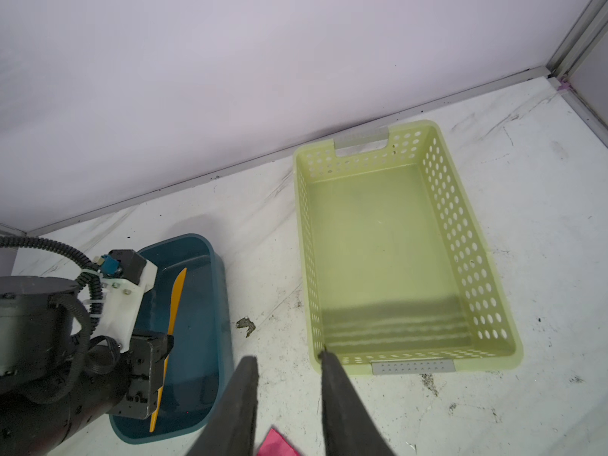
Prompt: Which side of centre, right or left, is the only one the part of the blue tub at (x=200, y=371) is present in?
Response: Left

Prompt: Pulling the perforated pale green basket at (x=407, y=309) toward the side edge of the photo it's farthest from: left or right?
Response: Left

